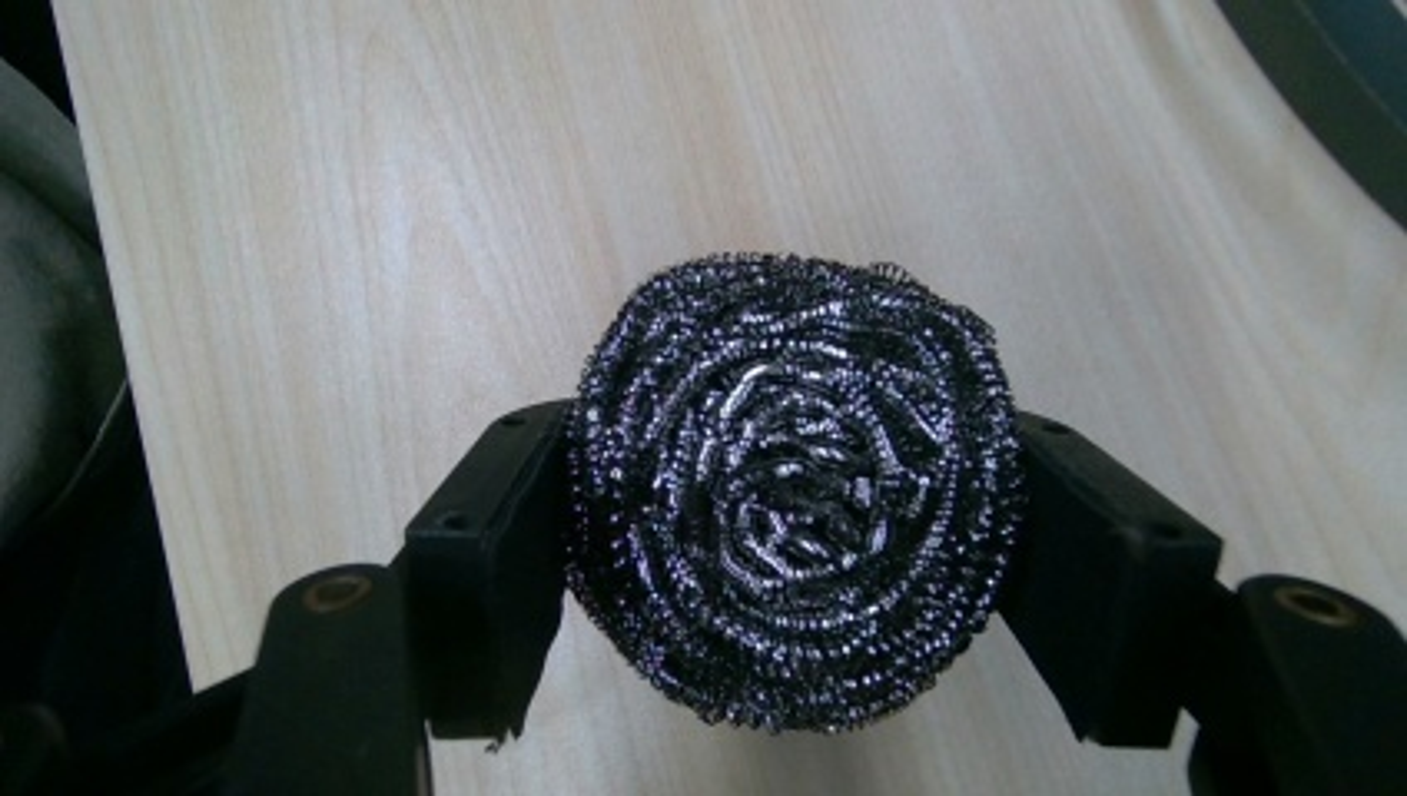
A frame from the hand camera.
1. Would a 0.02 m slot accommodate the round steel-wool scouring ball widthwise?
nope
